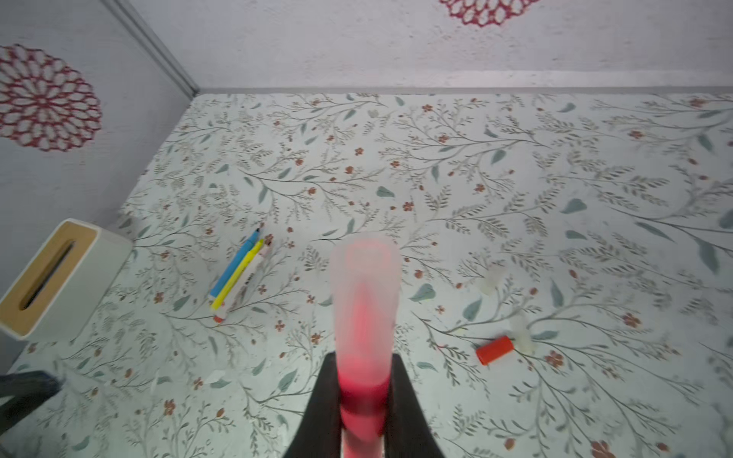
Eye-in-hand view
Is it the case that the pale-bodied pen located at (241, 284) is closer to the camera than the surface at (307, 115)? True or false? True.
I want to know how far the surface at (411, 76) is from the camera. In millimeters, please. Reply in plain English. The depth of the surface at (411, 76) is 514 millimeters.
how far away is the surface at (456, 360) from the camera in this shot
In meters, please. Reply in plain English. The camera sees the surface at (456, 360) at a depth of 0.297 meters.
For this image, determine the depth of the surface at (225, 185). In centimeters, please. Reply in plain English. From where the picture was taken, the surface at (225, 185) is about 50.6 centimeters away.
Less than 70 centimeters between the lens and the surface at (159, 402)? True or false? True.
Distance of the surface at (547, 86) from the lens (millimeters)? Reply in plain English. From the viewpoint of this photo, the surface at (547, 86) is 435 millimeters away.
